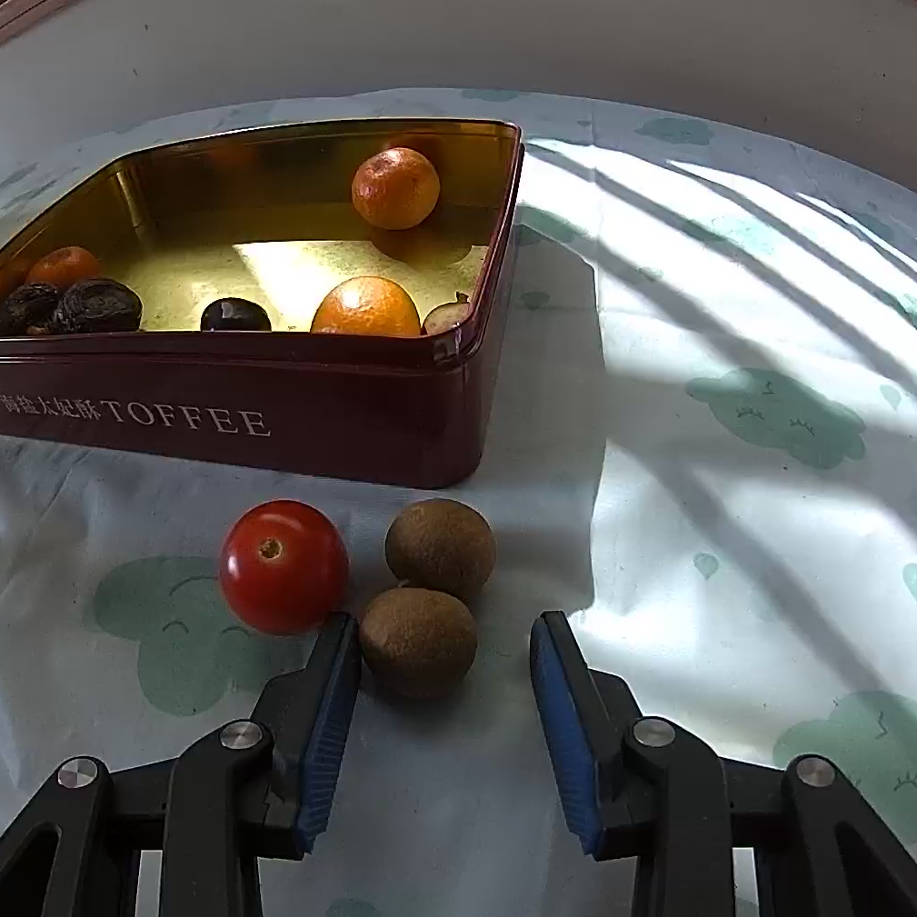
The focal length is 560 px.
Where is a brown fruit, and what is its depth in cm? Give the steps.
Pixel: (418, 637)
Endpoints: (360, 635), (474, 652)
Apparent span = √((474 - 360)² + (652 - 635)²) = 115 px
Real span ≈ 2.4 cm
Distance = focal length · real span / apparent span = 560 · 2.4 / 115 = 11.7 cm
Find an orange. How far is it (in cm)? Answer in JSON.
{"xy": [367, 304], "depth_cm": 15.8}
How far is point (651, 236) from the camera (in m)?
0.244
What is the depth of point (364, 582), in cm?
13.9
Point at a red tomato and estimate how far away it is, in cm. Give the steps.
Pixel: (282, 563)
Endpoints: (284, 500), (284, 633)
Apparent span = 633 - 500 = 133 px
Real span ≈ 2.9 cm
Distance = focal length · real span / apparent span = 560 · 2.9 / 133 = 12.2 cm
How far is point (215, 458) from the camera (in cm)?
16.3
